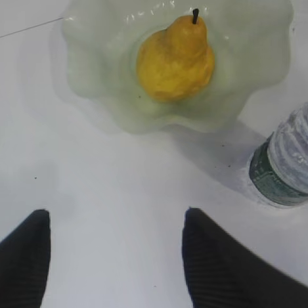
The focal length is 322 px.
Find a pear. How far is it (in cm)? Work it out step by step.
Pixel: (175, 59)
Edge pixels: (136, 70), (211, 50)
Span in pixels = sqrt((211 - 136)**2 + (70 - 50)**2) = 78 px
Actual span ~ 7.1 cm
Depth = focal length * actual span / span in pixels = 322 * 7.1 / 78 = 29.3 cm
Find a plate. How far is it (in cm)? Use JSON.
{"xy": [97, 65], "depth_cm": 34.8}
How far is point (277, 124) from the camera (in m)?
0.321
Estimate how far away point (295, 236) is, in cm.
28.6
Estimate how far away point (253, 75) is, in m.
0.307
